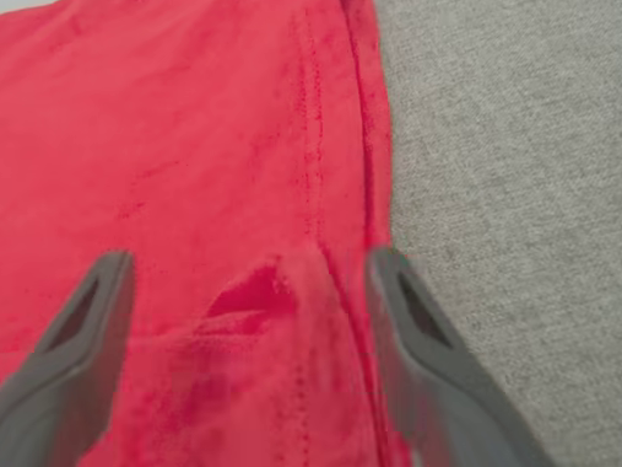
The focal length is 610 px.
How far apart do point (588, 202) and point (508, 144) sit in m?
0.03

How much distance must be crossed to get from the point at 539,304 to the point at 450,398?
5.8 cm

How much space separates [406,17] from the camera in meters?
0.20

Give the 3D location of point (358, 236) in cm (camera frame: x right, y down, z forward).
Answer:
(1.1, 0.1, 14.2)

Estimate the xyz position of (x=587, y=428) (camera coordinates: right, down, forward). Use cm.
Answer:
(5.0, 3.5, 11.1)

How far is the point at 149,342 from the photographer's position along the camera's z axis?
13.8cm

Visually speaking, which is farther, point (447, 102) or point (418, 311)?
point (447, 102)

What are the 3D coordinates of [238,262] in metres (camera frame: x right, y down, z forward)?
(-0.018, 0.007, 0.150)

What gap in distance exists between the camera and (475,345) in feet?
0.41

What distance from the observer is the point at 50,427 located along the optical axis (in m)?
0.07

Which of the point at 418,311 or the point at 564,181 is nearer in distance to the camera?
the point at 418,311

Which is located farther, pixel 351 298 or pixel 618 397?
pixel 351 298

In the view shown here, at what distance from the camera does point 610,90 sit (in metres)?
0.16

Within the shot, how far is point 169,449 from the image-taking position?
0.399 feet

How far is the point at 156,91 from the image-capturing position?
0.21 metres

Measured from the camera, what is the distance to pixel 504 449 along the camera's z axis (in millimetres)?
70

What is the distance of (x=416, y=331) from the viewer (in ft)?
0.30

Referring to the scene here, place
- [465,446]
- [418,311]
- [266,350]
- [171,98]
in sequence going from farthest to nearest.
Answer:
[171,98], [266,350], [418,311], [465,446]

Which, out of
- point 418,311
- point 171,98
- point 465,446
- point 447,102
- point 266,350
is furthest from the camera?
point 171,98

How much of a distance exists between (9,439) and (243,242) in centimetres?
9.0

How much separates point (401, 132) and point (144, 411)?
9.9 centimetres

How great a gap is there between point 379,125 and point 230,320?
0.07 meters
